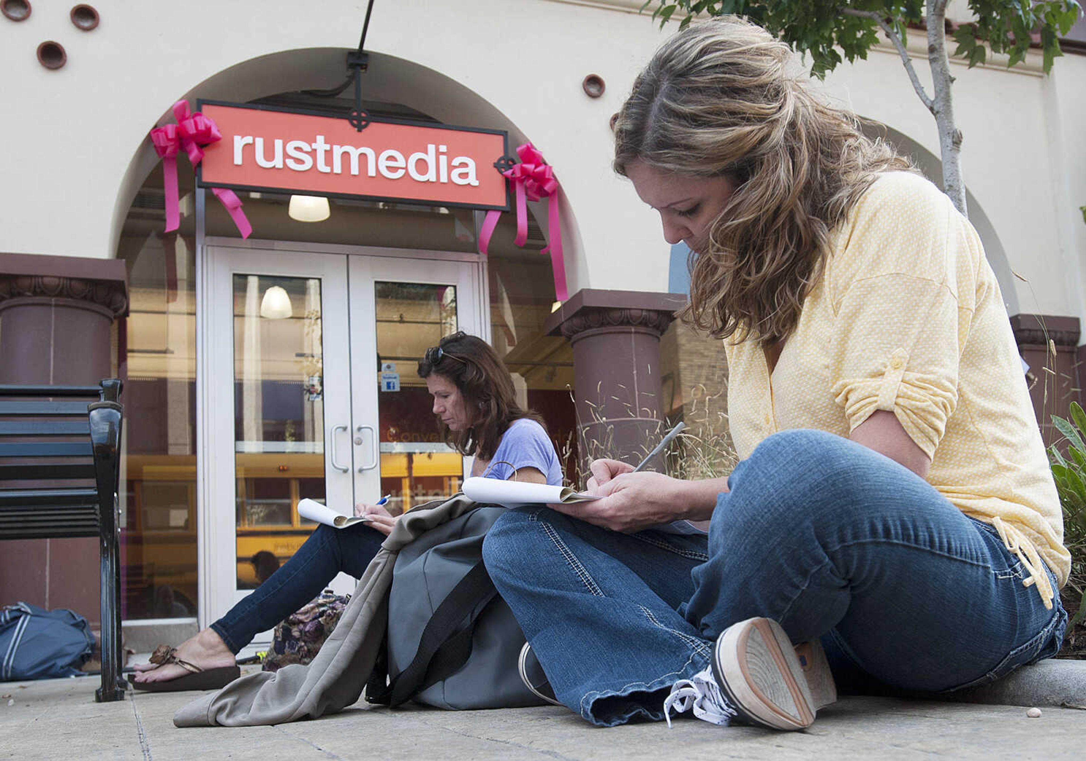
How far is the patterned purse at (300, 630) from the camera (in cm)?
300.2
